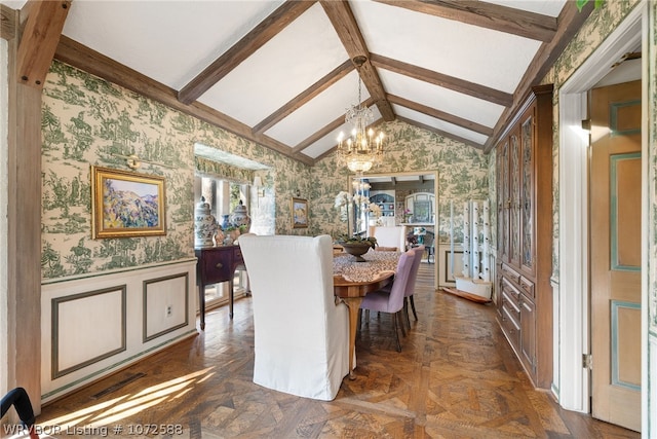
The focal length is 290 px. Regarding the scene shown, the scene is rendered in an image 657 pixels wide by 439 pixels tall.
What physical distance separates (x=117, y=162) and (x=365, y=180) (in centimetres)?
748

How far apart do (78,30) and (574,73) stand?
3.26 metres

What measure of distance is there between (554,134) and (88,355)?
3.75 meters

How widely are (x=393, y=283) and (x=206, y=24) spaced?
2662 mm

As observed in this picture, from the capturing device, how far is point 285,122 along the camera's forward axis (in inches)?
173

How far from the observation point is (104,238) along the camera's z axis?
2314 millimetres

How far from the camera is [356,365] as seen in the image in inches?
97.1

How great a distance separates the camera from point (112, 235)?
7.77 ft

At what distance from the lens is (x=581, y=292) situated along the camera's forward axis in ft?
5.97

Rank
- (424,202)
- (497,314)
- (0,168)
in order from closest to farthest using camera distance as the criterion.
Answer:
(0,168) → (497,314) → (424,202)

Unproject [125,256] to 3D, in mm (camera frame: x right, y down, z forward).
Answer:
(-1738, 317, 2492)

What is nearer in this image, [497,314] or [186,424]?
[186,424]

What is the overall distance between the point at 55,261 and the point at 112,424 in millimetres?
1143

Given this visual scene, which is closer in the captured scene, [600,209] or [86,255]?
[600,209]

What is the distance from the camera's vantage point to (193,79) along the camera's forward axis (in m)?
2.86

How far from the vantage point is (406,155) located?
5.46 meters

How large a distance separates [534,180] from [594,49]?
866mm

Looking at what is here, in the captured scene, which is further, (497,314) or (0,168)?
(497,314)

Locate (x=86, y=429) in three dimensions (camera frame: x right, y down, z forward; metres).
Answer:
(-1.43, 1.24, 1.72)

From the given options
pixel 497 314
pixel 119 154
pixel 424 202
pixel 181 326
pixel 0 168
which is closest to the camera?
pixel 0 168

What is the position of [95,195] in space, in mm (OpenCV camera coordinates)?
(-1808, -184, 2260)

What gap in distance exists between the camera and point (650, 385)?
3.64ft

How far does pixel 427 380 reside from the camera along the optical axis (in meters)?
2.20
